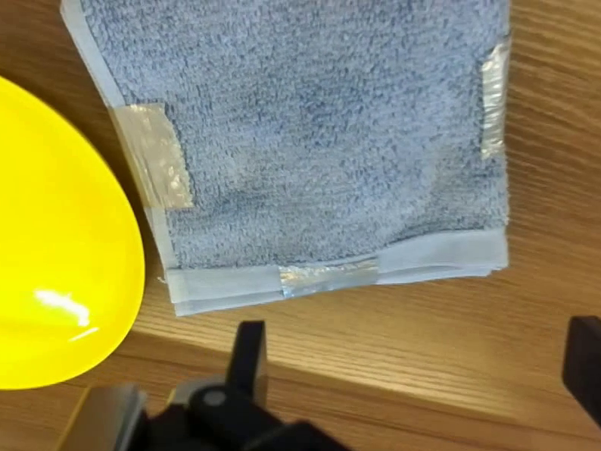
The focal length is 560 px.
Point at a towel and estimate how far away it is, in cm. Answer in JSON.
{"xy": [306, 111], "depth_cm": 24.6}
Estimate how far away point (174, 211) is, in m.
0.272
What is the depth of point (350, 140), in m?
0.252
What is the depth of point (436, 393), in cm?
33.9
